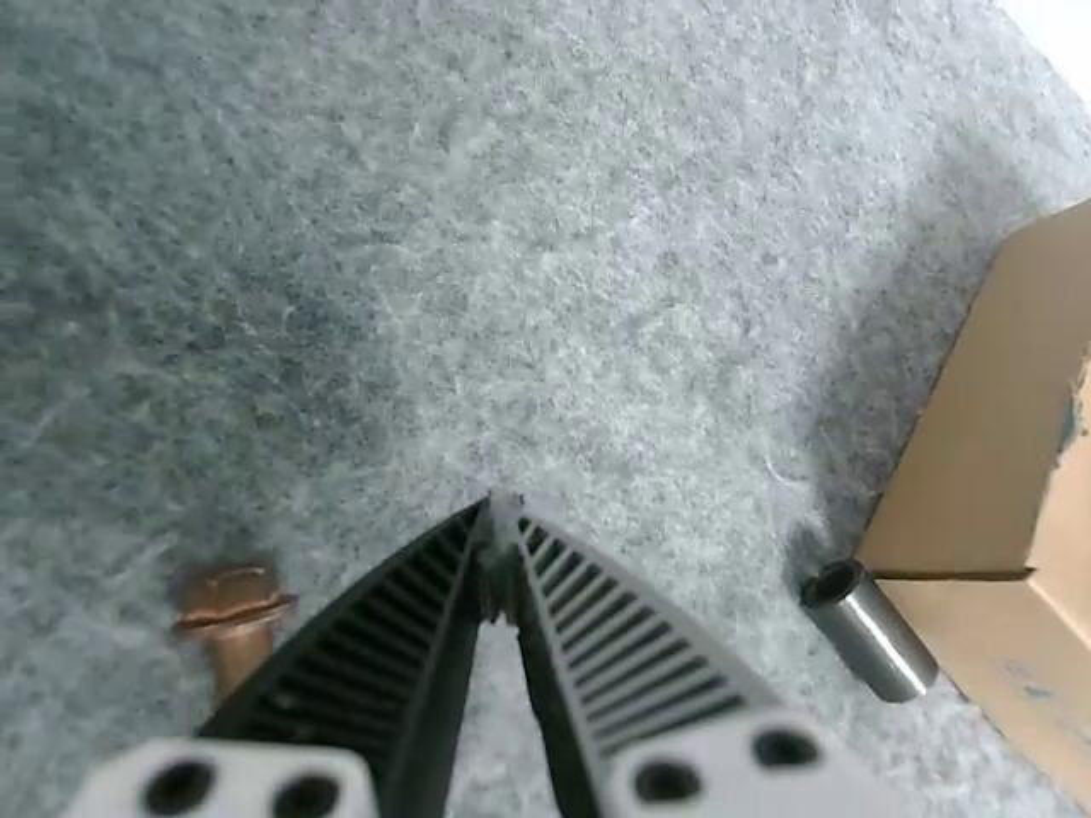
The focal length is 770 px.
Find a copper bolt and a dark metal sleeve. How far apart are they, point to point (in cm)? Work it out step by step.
Copper bolt: pixel (230, 610), depth ≈ 12.9 cm
Dark metal sleeve: pixel (870, 633), depth ≈ 19.0 cm
Difference in the image plane ≈ 13.4 cm
Depth difference = 19.0 - 12.9 = 6.1 cm
Total distance = √(difference in the image plane² + depth difference²) = √(13.4² + 6.1²) = 14.7 cm
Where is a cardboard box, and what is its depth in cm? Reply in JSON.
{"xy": [998, 460], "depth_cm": 19.3}
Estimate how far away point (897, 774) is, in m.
0.202
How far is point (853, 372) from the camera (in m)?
0.226
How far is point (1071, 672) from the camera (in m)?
0.180
